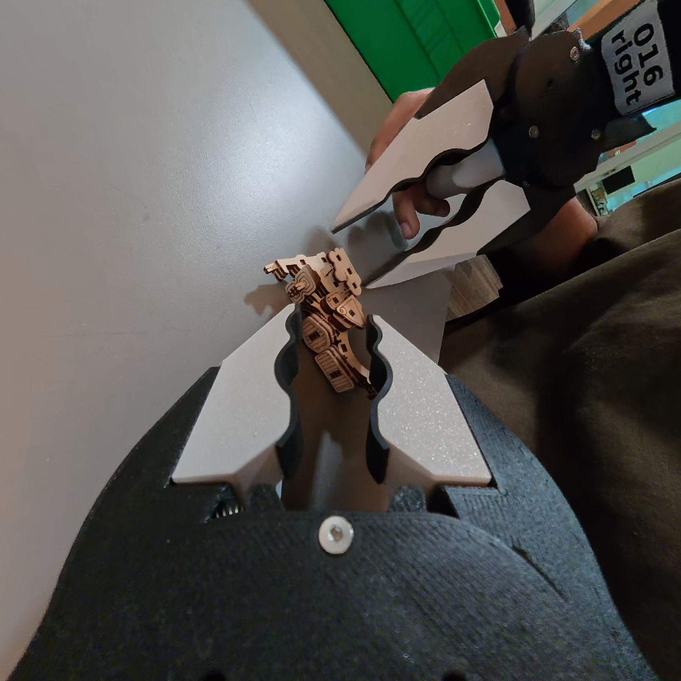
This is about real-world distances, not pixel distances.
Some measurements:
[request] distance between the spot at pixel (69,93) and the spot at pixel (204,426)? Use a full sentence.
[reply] The straight-line distance between the spot at pixel (69,93) and the spot at pixel (204,426) is 14.8 centimeters.
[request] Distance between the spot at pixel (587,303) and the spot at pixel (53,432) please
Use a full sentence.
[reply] The segment joining the spot at pixel (587,303) and the spot at pixel (53,432) has a length of 32.3 centimeters.
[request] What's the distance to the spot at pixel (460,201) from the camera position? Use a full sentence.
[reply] The z-distance from the camera to the spot at pixel (460,201) is 37.9 centimeters.
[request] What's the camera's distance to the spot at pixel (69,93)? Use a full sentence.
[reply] From where the picture was taken, the spot at pixel (69,93) is about 11.5 centimeters away.
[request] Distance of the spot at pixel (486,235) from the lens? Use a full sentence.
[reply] Looking through the camera, the spot at pixel (486,235) is about 15.7 centimeters away.
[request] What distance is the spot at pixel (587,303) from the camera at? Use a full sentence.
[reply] The distance between the camera and the spot at pixel (587,303) comes out to 22.8 centimeters.
